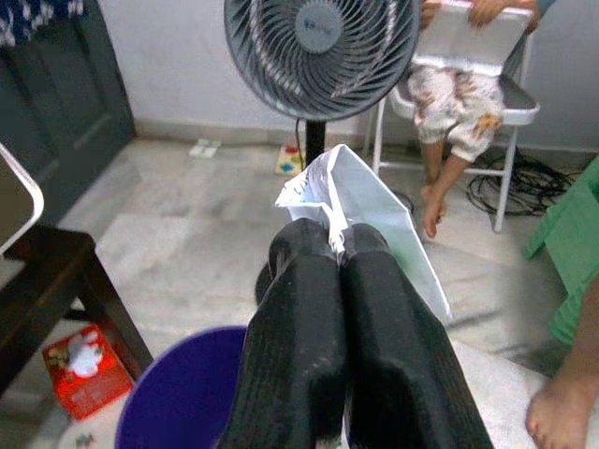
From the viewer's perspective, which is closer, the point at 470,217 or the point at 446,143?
the point at 446,143

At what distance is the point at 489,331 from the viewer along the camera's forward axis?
93.5 centimetres

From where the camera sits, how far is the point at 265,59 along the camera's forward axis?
53.0 cm

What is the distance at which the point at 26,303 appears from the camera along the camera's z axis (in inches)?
18.23

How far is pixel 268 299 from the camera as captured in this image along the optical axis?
68 mm

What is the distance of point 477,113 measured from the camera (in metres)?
0.921

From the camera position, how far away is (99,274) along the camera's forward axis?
0.601 m

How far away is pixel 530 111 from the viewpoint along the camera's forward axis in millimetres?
956

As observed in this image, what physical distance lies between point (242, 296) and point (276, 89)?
61.1 cm

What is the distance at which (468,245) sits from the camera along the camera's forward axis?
3.755 feet

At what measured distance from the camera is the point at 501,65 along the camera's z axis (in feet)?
3.109

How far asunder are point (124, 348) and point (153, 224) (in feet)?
1.776

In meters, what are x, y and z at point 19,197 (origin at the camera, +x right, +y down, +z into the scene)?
(-0.307, -0.025, 0.415)

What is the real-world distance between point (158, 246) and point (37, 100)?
0.533 meters

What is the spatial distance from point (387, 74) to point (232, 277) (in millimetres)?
713

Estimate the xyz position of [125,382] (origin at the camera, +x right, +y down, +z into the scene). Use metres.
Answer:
(-0.369, 0.342, 0.803)

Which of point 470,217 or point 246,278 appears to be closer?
point 246,278

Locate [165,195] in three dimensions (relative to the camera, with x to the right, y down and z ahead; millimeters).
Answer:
(-462, -89, 1301)

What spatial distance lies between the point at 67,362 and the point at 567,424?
0.991 metres

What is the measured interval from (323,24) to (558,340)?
0.919 m

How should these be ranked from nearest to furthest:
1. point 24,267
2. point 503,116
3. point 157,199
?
point 24,267
point 503,116
point 157,199

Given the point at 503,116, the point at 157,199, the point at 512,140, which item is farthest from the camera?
the point at 157,199
